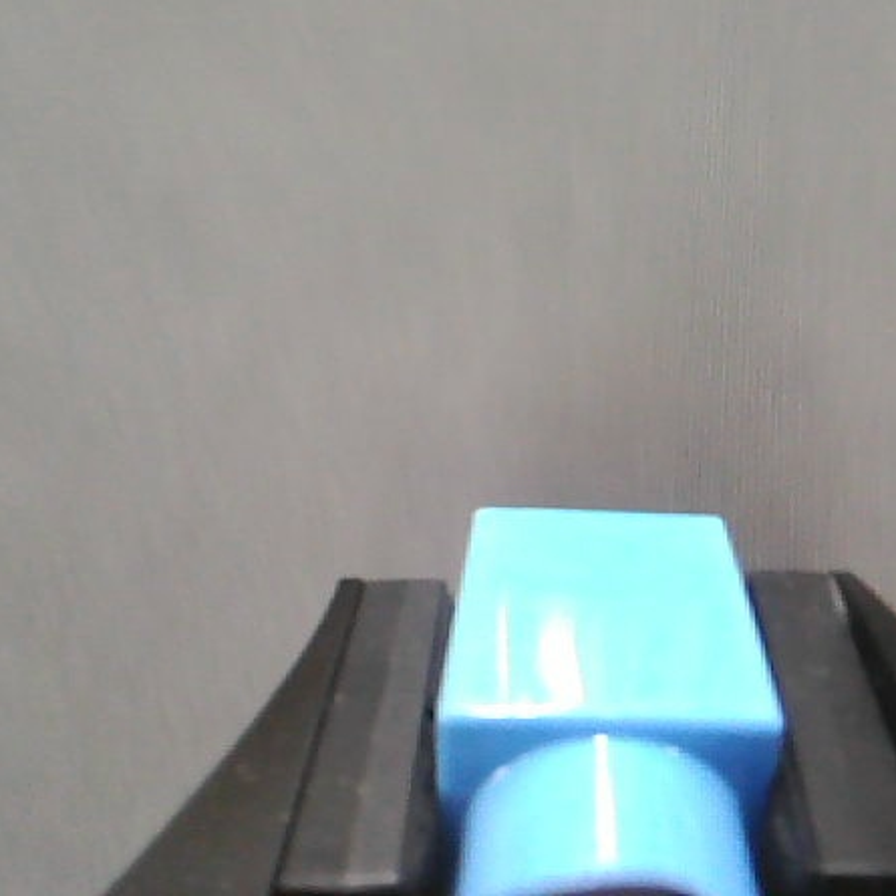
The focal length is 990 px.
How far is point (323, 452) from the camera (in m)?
0.332
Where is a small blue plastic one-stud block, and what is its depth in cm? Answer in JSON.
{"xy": [613, 723], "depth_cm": 8.2}
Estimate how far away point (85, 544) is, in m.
0.319
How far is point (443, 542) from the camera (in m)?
0.315
